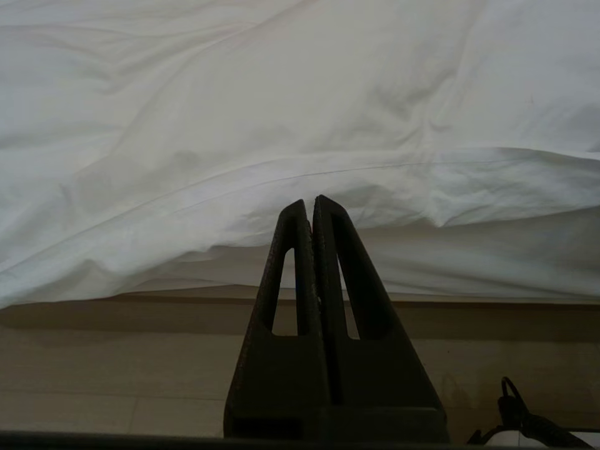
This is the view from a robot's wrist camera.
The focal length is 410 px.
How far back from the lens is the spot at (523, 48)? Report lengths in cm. 34.2 cm.
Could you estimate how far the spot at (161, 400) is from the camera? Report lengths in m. 0.810 m.
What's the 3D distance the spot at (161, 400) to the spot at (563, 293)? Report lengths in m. 0.727 m.
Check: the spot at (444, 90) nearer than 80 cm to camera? Yes.
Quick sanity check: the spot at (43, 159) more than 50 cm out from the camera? No.
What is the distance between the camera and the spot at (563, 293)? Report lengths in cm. 52.0 cm.
